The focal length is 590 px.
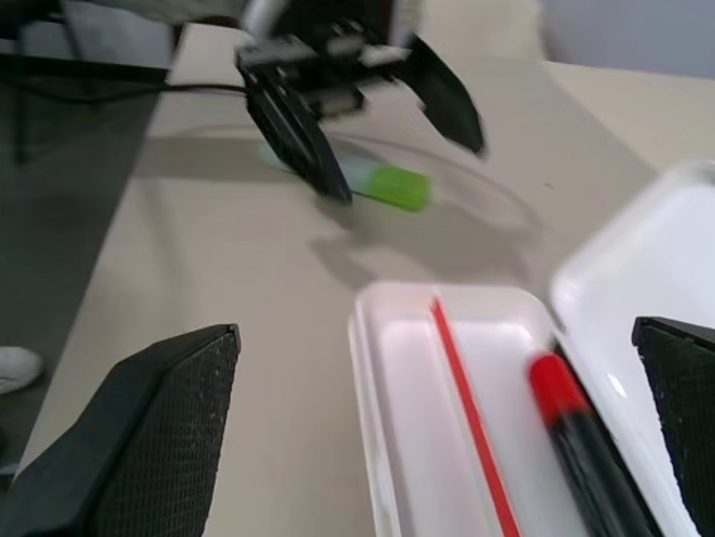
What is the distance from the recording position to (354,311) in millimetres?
238

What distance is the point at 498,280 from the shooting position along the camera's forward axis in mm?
291

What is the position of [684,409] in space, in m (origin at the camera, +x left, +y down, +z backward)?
(-0.049, 0.021, -0.083)

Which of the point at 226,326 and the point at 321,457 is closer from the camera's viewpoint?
the point at 226,326

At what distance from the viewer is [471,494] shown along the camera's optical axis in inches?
7.55

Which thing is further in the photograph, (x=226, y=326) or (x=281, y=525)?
(x=281, y=525)

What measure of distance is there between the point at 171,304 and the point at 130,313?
0.055ft

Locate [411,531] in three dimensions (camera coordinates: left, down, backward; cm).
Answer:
(-1.7, 8.3, -17.9)

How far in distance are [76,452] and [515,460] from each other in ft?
0.567

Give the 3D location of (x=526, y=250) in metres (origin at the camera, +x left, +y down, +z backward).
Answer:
(-0.093, -0.010, -0.315)

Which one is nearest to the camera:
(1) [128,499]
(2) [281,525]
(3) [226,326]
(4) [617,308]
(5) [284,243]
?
(1) [128,499]

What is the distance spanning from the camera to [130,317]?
246 millimetres

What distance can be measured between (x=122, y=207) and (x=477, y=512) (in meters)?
0.232

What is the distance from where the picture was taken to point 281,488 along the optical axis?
18.5 cm

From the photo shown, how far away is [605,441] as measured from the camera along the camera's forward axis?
0.189 m

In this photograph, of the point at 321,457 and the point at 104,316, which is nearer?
the point at 321,457

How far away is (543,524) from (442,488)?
3.5 centimetres

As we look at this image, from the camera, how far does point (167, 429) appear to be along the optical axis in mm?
72

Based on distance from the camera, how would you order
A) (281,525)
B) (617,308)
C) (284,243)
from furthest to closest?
(284,243)
(617,308)
(281,525)

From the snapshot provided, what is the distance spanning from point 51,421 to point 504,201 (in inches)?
10.43

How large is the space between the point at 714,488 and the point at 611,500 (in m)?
0.110

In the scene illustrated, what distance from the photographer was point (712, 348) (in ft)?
0.254

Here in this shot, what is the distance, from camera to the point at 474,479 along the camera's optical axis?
0.645 ft
